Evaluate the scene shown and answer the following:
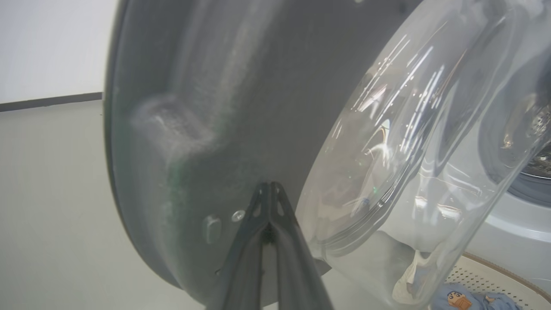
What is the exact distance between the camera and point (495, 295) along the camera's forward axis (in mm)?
479

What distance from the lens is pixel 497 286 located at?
18.43 inches

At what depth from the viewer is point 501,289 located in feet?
1.523

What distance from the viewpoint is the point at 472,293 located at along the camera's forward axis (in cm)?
50.9

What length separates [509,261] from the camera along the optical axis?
459 mm
